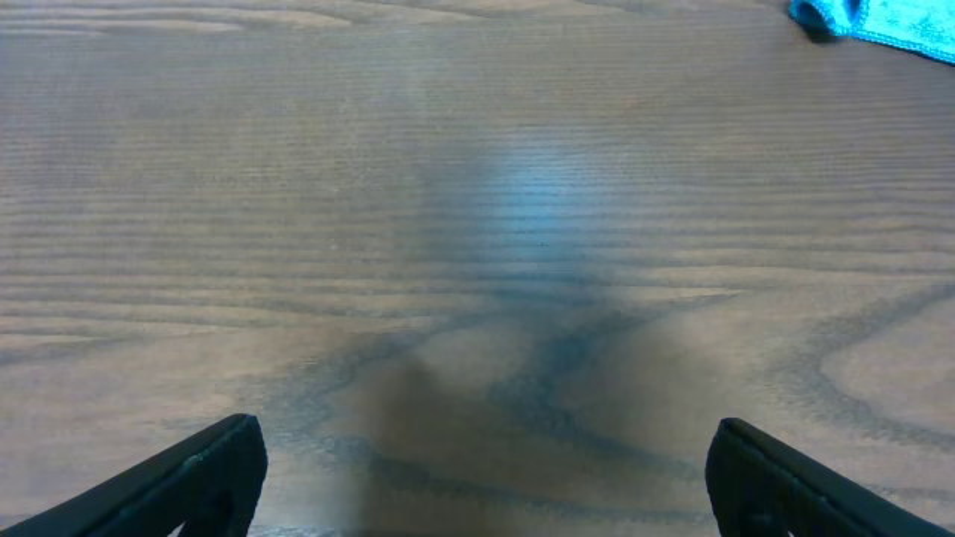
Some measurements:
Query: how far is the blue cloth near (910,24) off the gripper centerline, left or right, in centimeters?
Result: That's 24.2cm to the right.
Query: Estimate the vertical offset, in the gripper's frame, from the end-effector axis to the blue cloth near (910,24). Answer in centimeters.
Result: You'd move 7.7cm up.
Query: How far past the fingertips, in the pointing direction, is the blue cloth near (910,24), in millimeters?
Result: Something like 233mm.
